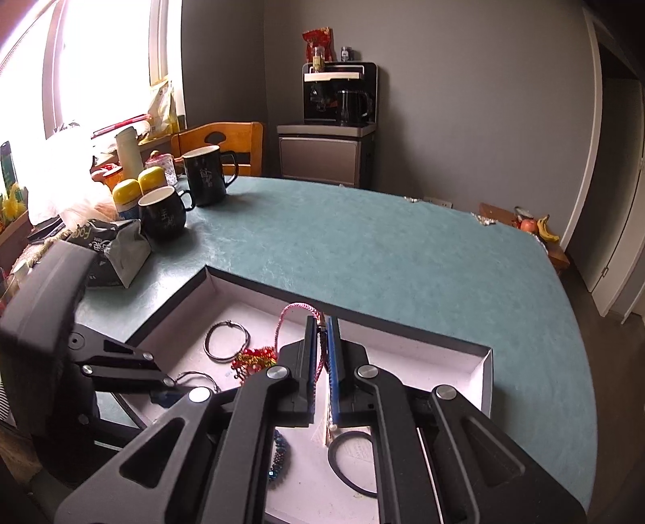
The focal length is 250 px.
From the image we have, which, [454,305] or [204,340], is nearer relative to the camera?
[204,340]

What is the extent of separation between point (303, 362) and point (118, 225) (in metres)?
0.359

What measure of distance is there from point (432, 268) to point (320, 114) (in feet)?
3.997

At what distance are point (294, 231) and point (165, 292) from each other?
0.213 metres

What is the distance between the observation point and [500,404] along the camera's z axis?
0.501 feet

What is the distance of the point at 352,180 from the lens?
1.048 meters

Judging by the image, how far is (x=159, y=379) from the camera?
5.25 inches

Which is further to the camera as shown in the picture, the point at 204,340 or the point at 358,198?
the point at 358,198

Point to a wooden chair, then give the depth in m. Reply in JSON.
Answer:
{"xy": [226, 141], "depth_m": 0.716}

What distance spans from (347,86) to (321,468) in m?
1.373

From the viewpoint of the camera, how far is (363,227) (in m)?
0.392

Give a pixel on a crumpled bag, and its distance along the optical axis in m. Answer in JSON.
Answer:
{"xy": [113, 250], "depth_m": 0.257}

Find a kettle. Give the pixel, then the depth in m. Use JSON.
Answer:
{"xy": [348, 107], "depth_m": 1.020}

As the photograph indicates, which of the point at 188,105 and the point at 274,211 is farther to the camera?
the point at 188,105

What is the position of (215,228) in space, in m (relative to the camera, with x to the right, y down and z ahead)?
(-0.180, -0.062, 0.403)

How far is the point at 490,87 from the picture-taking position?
29.76 inches

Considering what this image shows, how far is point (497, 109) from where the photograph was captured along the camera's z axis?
2.655 feet

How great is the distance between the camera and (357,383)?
0.076 metres

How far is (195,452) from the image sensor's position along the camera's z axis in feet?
0.147

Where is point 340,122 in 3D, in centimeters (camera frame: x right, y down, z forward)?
(10.2, -69.1, 106.8)
